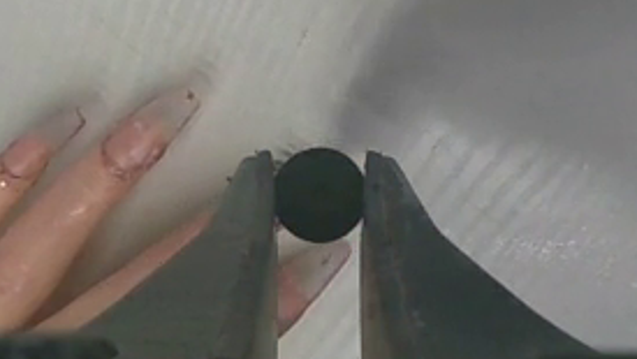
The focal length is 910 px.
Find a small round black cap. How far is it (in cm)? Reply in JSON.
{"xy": [320, 186], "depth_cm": 14.3}
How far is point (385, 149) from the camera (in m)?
0.18
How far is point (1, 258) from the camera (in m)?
0.19
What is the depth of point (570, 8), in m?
0.16
